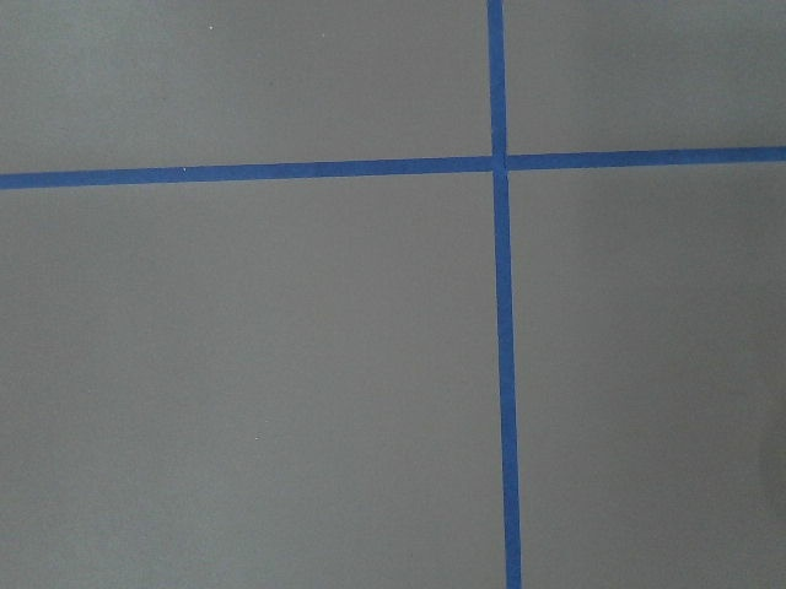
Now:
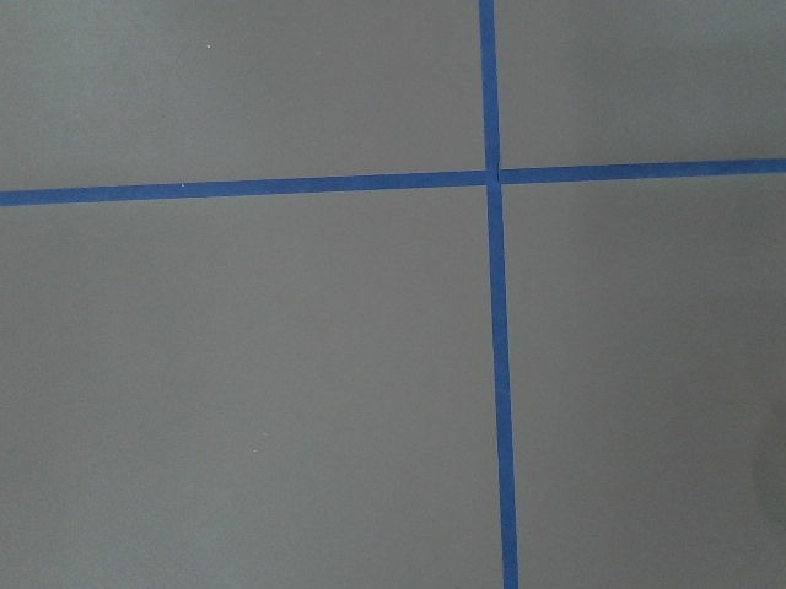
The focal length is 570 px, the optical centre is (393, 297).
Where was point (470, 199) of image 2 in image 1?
[477, 185]
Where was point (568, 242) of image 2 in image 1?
[574, 230]
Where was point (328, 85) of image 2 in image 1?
[333, 68]
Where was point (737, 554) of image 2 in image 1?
[741, 545]
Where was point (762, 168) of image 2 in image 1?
[772, 156]
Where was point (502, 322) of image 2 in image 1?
[508, 310]
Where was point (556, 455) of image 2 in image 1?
[561, 445]
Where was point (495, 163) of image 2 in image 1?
[502, 149]
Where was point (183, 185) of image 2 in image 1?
[185, 169]
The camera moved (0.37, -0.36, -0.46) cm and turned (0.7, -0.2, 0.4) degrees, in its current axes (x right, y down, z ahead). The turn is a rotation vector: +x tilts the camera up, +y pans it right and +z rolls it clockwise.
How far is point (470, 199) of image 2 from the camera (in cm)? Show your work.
Same point in image 1: (477, 185)
Lens distortion: small
Without the rotation = (477, 185) rotated by (-0.7, 0.2, -0.4) degrees = (478, 192)
Disparity in x = 478 - 470 = 8 px, too small to triangulate
Depth by eye ≈ 37.7 cm
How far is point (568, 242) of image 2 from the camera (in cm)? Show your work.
Same point in image 1: (574, 230)
Lens distortion: small
Without the rotation = (574, 230) rotated by (-0.7, 0.2, -0.4) degrees = (575, 236)
Disparity in x = 575 - 568 = 7 px, too small to triangulate
Depth by eye ≈ 37.5 cm
